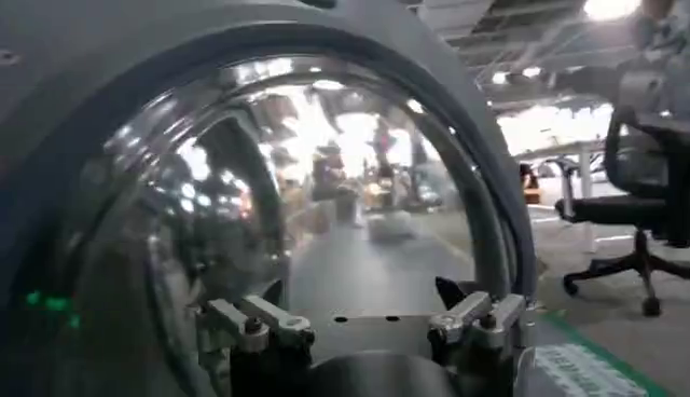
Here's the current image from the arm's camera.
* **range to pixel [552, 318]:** 157.1 centimeters
